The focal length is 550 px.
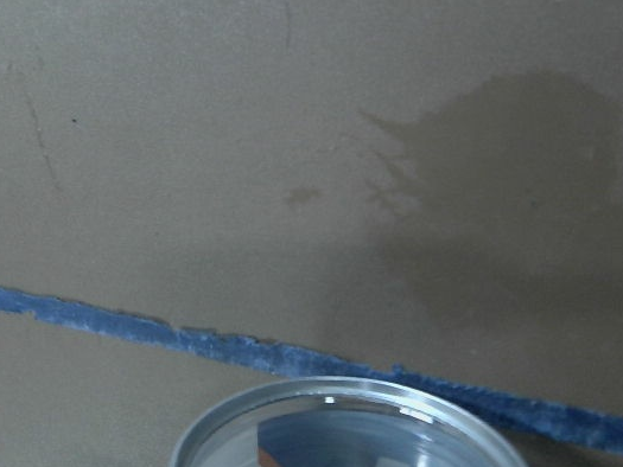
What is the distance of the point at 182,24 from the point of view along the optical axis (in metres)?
0.15

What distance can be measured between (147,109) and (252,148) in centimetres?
3.5

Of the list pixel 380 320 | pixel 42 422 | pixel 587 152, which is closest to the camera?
pixel 587 152

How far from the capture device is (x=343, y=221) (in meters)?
0.15

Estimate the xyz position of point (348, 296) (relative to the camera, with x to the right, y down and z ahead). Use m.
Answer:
(0.010, 0.017, 0.151)

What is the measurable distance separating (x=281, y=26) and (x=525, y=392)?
112 millimetres

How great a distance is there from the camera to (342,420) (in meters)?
0.15

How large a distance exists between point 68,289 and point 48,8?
8.9cm

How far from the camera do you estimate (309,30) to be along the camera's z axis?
5.49 inches

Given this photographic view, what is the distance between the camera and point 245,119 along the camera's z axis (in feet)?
0.49

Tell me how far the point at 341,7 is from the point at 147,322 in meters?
0.11

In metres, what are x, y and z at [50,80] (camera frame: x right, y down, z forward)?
(-0.081, -0.047, 0.166)

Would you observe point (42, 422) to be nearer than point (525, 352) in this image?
No

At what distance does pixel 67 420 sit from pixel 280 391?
89mm

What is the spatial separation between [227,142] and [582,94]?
0.290 feet

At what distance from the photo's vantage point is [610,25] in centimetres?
12.0

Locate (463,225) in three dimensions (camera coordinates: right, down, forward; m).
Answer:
(0.038, -0.002, 0.138)

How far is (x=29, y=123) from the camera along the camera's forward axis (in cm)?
17.2

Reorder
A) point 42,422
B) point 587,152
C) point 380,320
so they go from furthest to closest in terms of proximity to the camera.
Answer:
point 42,422 → point 380,320 → point 587,152

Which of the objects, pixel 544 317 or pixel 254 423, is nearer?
pixel 544 317

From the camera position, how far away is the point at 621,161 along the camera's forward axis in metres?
0.12

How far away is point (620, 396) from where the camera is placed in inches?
5.34

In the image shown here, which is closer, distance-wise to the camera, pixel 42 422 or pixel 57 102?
pixel 57 102
